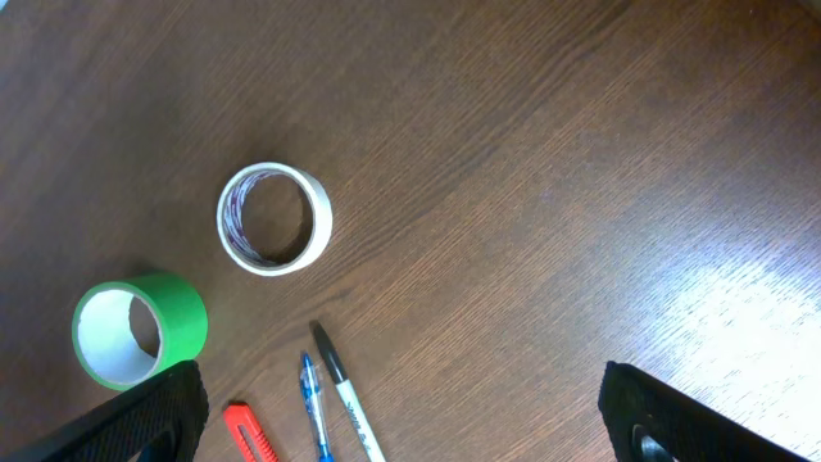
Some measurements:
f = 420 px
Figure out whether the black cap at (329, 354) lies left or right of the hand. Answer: left
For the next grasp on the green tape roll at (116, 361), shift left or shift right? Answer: left
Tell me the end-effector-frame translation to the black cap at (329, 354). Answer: left 6.6 cm, then down 16.6 cm, then forward 19.9 cm
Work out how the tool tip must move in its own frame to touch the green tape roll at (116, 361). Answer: left 25.2 cm, then down 18.0 cm, then forward 20.3 cm
